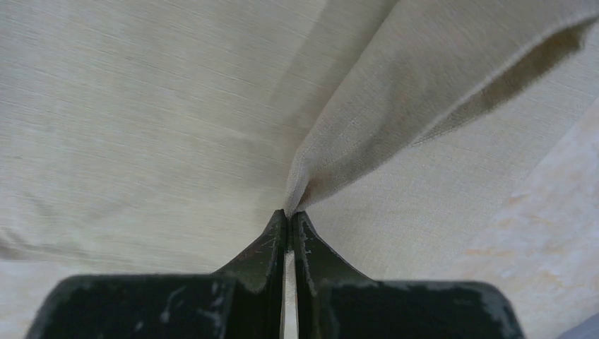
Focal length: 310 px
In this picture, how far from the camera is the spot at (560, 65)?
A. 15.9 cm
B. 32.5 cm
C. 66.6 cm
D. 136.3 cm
A
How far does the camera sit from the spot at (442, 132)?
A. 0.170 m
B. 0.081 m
A
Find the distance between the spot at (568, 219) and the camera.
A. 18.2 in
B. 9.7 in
B
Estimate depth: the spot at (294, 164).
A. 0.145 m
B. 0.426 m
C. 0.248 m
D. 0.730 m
A
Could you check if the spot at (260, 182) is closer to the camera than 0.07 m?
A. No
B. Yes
A
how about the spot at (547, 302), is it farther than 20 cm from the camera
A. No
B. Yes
B
